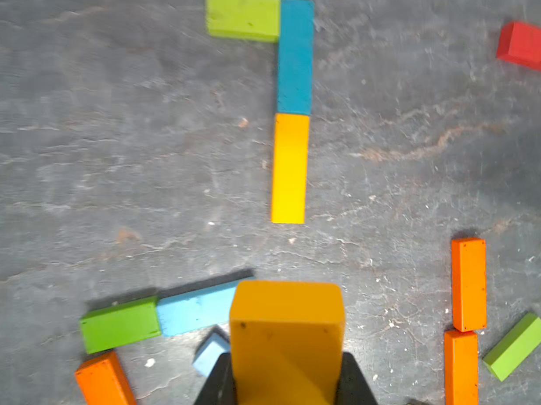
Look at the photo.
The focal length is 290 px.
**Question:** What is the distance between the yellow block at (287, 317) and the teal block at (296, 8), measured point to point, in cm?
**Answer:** From the yellow block at (287, 317) to the teal block at (296, 8) it is 25.3 cm.

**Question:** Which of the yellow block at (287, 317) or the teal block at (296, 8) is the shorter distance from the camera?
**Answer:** Between the yellow block at (287, 317) and the teal block at (296, 8), the one that comes first in depth is the yellow block.

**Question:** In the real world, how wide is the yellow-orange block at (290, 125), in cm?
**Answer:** The breadth of the yellow-orange block at (290, 125) is about 2.9 cm.

